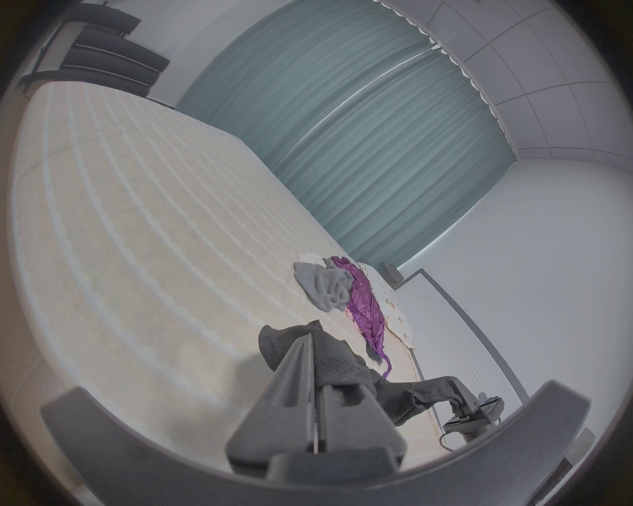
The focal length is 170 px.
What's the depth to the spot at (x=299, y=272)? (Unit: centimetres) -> Depth: 51.1 cm.
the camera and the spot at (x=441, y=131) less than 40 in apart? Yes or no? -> No.
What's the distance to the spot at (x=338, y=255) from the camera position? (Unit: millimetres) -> Roughly 1142 mm.
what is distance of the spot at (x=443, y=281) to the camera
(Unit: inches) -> That's 46.9 in.
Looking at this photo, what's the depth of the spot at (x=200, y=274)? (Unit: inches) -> Close to 10.1 in.
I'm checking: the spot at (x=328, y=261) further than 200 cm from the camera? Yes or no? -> No.
